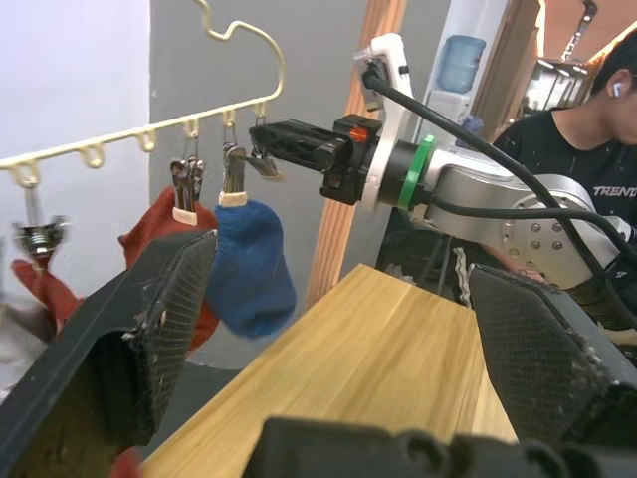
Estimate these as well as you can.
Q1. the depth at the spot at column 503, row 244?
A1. ~26.1 cm

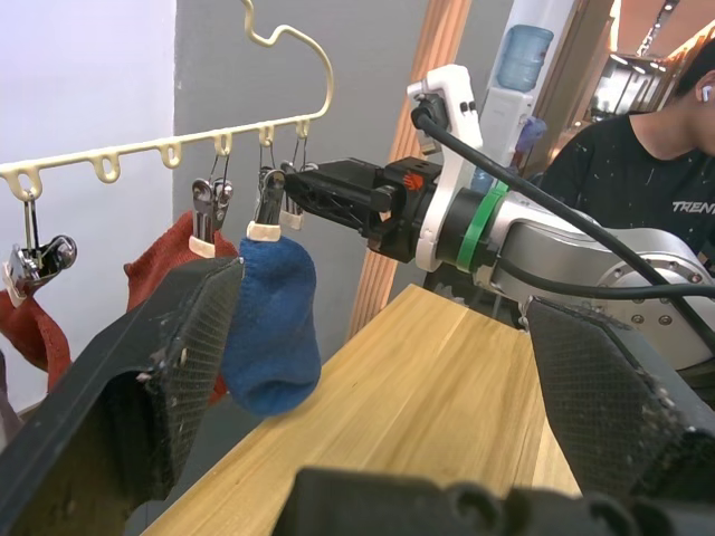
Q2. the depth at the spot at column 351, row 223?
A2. ~26.8 cm

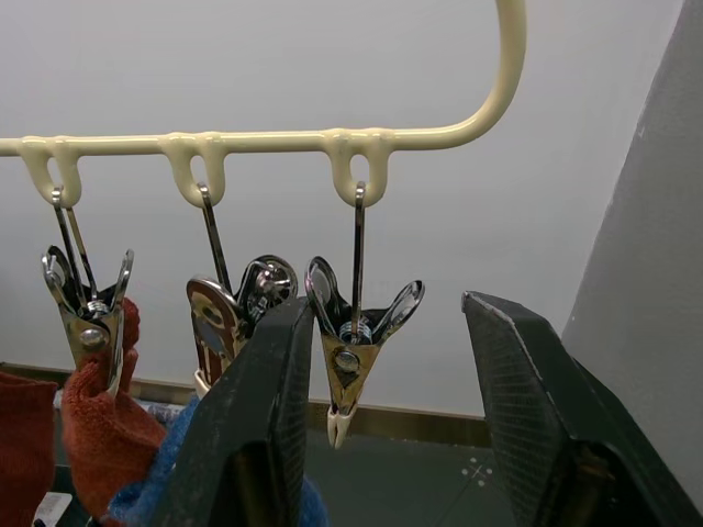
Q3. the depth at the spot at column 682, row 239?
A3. ~58.2 cm

